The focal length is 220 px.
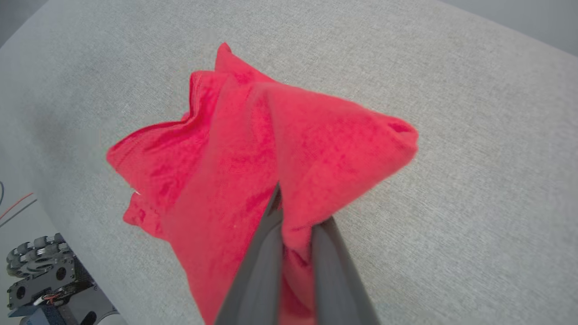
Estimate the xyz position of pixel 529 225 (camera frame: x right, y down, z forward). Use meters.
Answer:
(0.191, 0.050, 0.166)

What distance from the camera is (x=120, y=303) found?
8.39 inches

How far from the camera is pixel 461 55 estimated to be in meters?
0.224

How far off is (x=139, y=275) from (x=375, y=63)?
315 mm

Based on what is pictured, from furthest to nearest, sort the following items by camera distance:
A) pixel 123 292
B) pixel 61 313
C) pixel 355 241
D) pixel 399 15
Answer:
pixel 61 313 > pixel 399 15 > pixel 123 292 > pixel 355 241

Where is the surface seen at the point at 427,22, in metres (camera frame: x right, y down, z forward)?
(0.160, -0.160, 0.247)

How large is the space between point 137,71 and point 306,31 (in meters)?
0.211

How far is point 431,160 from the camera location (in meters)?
0.190

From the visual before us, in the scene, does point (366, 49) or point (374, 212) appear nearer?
point (374, 212)

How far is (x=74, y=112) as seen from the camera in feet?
0.908

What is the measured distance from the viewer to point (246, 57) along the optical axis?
9.79 inches

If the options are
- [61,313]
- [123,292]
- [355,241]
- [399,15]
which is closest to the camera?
[355,241]

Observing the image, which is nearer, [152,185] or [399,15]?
[152,185]

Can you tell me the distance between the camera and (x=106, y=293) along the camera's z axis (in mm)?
219

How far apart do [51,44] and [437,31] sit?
1.806 feet

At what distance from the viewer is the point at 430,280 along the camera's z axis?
16.4 centimetres

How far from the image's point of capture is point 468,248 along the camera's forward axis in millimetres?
166

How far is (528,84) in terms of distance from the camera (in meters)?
0.208

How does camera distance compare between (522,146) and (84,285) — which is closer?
(522,146)

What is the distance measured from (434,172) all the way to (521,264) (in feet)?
0.300

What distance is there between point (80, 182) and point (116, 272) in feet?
0.381

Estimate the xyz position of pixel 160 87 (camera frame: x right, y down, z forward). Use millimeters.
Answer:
(-147, -87, 256)

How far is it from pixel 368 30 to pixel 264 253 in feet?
0.875
